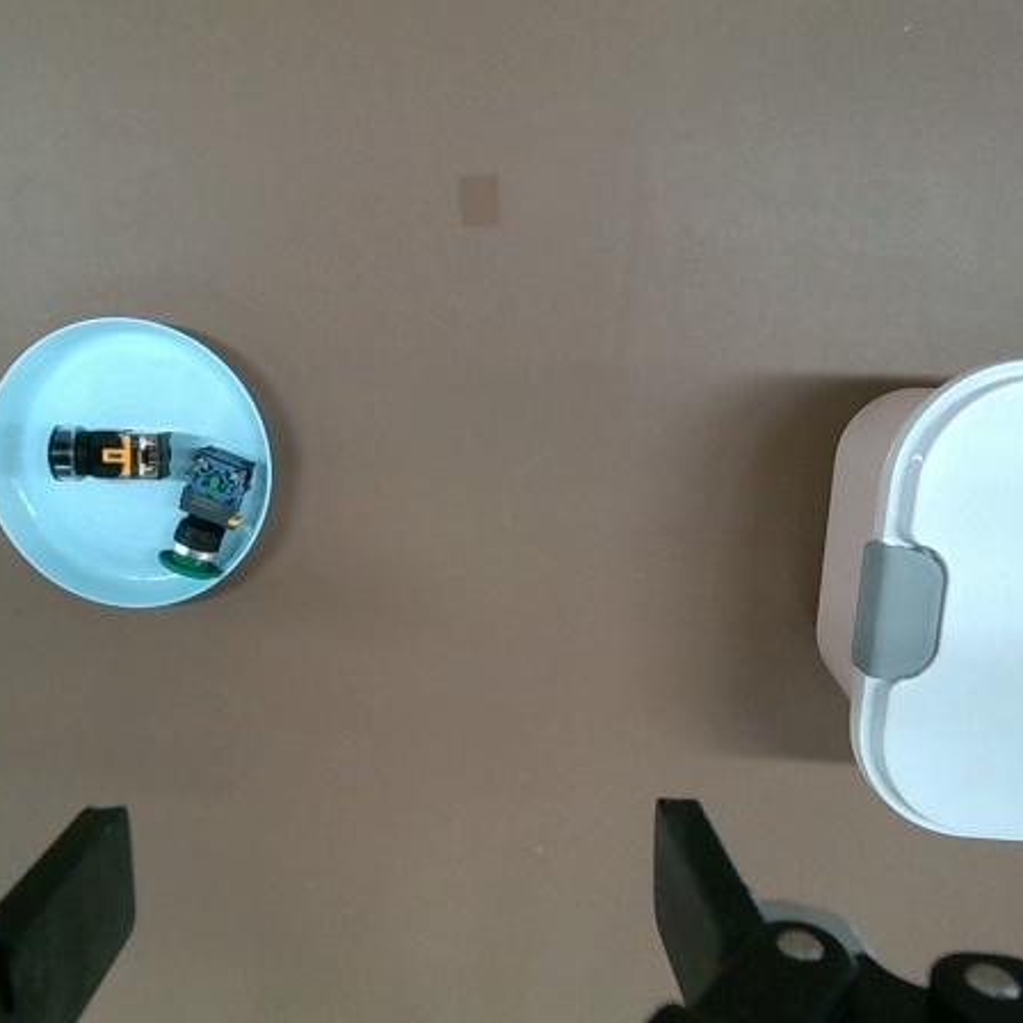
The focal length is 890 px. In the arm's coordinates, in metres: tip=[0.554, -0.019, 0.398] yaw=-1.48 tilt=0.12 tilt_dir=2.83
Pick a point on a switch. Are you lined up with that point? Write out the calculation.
Switch: at (110, 453)
Where the gripper would land: (468, 456)
Gap right in the picture ≈ -0.213 m
Gap up in the picture ≈ 0.011 m
Picture right, in the arm's axes = (cos(yaw), sin(yaw)) = (cos(-1.48), sin(-1.48)) = (0.091, -0.996)
Picture up, in the arm's axes = (-sin(yaw), cos(yaw)) = (0.996, 0.091)
Move = gap right × picture right + gap up × picture up = -0.213 × (0.091, -0.996) + 0.011 × (0.996, 0.091) = (-0.008, 0.213) m
New position = tip + move = (0.554, -0.019) + (-0.008, 0.213) = (0.546, 0.194) m
Distance to move = √((-0.008)² + 0.213²) = 0.213 m
Lined up (within 0.02 m)? 0.213 ≥ 0.02, so no
